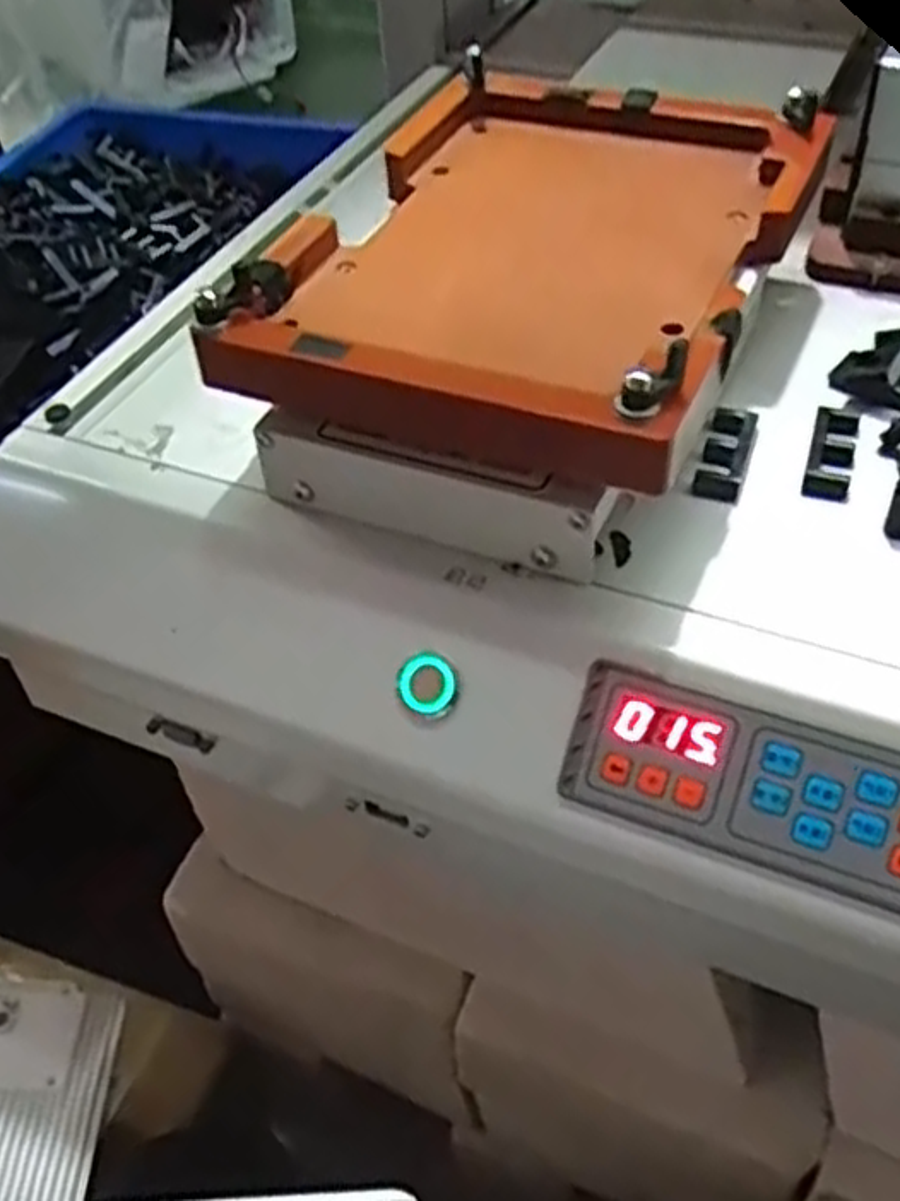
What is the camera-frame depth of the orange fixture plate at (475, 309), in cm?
38.7
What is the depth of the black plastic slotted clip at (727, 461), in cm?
37.9
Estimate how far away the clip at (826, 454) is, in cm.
37.9
